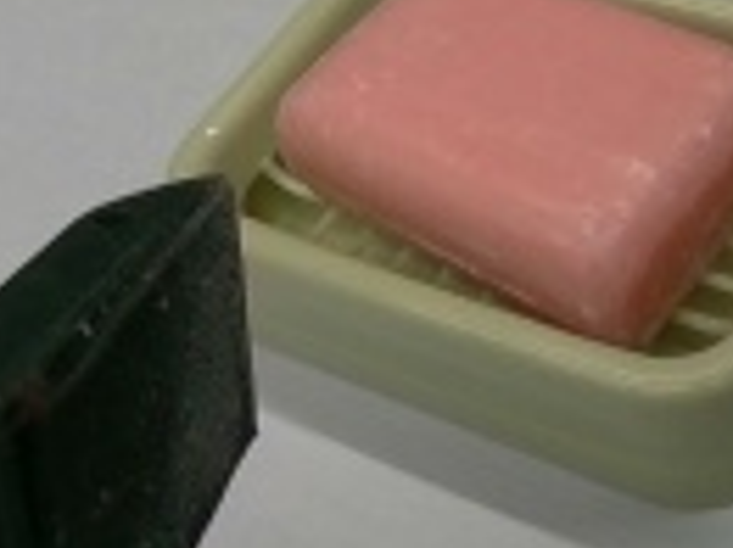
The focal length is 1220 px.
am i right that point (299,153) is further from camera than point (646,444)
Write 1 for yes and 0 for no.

1

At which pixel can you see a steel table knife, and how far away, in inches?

not found

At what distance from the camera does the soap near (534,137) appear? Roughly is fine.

8 inches

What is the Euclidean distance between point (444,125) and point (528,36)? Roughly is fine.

1 inch

